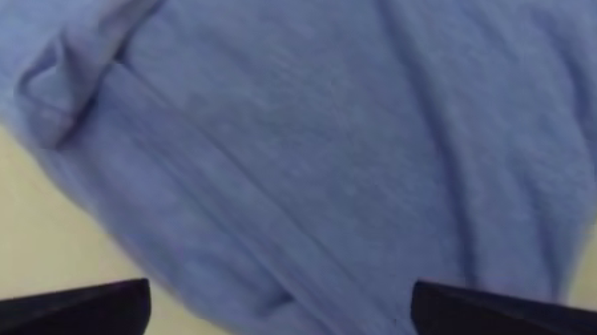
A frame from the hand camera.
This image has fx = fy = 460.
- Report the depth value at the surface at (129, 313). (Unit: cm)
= 9.2
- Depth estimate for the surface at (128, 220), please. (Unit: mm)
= 214
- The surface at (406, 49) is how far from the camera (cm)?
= 21.8
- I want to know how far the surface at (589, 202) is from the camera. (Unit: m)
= 0.209
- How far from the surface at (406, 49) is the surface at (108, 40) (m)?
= 0.147
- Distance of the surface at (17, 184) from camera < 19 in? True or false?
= true
